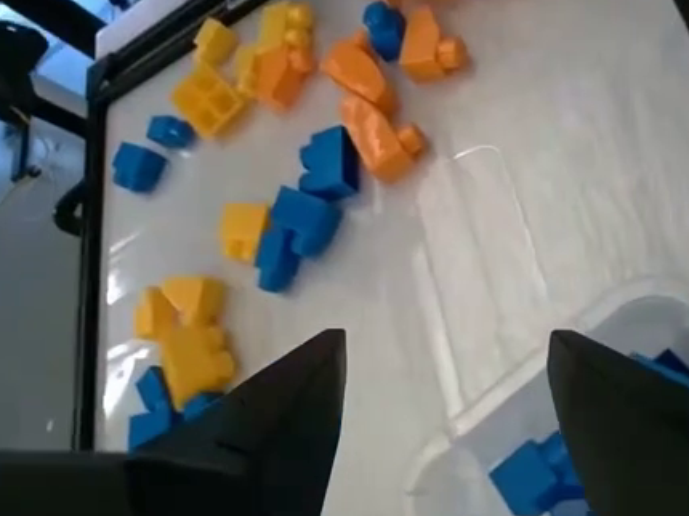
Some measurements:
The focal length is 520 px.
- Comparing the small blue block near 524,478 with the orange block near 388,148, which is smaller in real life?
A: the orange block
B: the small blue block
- B
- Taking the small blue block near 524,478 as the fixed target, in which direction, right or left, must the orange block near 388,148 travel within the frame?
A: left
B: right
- B
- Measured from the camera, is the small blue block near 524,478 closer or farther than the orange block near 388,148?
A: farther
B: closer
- B
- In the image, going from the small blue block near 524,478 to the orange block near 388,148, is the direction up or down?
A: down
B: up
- B
